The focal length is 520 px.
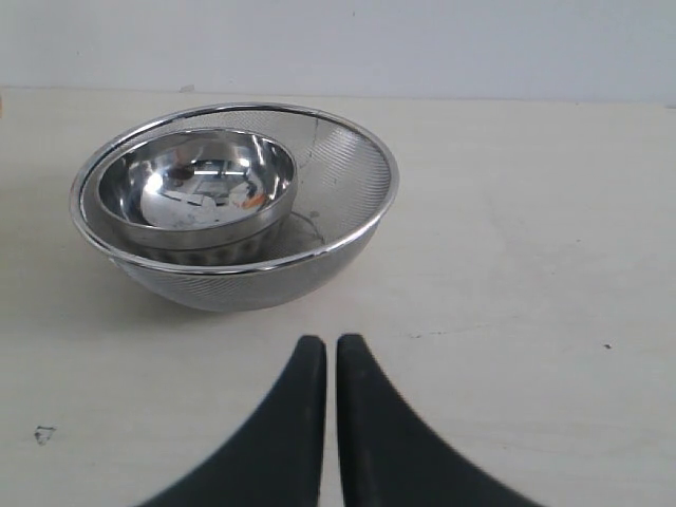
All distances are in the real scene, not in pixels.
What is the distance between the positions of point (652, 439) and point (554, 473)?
6.3 centimetres

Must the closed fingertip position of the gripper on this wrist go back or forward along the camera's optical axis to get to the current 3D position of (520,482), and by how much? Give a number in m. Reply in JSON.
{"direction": "forward", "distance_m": 0.146}

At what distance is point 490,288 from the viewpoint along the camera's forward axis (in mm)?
383

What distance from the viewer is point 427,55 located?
2.067 ft

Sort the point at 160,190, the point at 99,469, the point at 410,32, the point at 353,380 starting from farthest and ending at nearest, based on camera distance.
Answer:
the point at 410,32 → the point at 160,190 → the point at 99,469 → the point at 353,380

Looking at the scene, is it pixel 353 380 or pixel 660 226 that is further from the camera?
pixel 660 226

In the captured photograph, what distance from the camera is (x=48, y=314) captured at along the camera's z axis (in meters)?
0.361

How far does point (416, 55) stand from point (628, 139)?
10.06 inches

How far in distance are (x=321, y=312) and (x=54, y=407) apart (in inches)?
6.67

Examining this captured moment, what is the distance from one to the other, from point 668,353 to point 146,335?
1.104 ft

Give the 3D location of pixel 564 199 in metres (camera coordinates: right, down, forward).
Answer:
(0.208, -0.030, 0.478)

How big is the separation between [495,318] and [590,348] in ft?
0.197

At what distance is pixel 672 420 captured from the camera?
29.3cm

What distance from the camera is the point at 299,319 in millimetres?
357

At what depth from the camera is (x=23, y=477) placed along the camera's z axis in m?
0.268

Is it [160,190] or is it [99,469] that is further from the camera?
[160,190]

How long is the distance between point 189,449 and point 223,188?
0.190 meters

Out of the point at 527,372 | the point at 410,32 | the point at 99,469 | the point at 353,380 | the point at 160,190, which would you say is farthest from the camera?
the point at 410,32

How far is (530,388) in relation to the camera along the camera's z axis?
0.312 metres

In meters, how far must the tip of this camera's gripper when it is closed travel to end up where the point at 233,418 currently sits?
0.199

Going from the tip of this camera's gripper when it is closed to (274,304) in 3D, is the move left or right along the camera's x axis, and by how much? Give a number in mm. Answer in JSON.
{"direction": "left", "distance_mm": 38}

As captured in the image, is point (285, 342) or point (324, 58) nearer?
point (285, 342)

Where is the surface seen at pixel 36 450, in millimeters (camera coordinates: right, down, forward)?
(-160, 117, 281)

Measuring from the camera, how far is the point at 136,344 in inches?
13.36

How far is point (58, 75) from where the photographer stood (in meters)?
0.674

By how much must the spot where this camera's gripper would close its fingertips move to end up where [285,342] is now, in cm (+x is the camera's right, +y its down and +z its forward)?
(-3.3, 4.0, 22.0)

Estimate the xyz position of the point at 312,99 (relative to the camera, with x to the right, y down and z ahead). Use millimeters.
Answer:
(-31, -169, 663)
